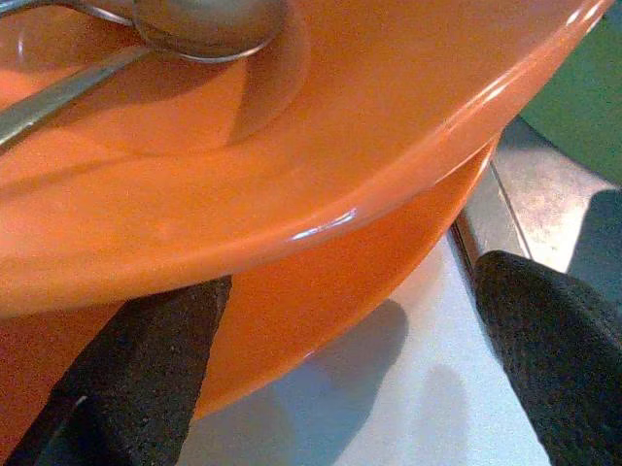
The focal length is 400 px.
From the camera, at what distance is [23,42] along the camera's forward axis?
11.0 centimetres

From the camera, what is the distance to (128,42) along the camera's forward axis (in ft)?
0.39

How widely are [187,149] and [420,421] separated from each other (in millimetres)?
101

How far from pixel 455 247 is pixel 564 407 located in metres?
0.06

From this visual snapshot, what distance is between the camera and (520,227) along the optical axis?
0.13 meters

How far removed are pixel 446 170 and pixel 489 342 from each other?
0.247 feet

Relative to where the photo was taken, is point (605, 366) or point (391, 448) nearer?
point (605, 366)

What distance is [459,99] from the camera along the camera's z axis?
0.202ft

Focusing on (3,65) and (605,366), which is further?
(3,65)

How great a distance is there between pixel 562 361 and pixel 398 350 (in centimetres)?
5.0

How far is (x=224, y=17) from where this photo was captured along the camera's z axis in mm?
121

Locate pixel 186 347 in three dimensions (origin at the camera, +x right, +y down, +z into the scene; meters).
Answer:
(-0.024, 0.021, 0.074)

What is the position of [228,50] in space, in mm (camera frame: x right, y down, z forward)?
(-27, -59, 124)

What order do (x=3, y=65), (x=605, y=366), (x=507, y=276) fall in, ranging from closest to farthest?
(x=605, y=366) < (x=507, y=276) < (x=3, y=65)

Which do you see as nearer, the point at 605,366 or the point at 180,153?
the point at 605,366

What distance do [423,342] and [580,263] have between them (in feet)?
0.22

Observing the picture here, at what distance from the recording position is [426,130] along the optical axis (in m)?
0.06

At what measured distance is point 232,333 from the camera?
0.297 feet

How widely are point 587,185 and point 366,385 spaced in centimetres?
11.5

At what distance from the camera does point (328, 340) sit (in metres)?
0.09

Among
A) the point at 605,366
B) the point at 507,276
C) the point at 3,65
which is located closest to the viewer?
the point at 605,366

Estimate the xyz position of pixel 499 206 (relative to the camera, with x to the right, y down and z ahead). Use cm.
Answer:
(6.4, -1.0, 13.5)

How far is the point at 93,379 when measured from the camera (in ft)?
0.18
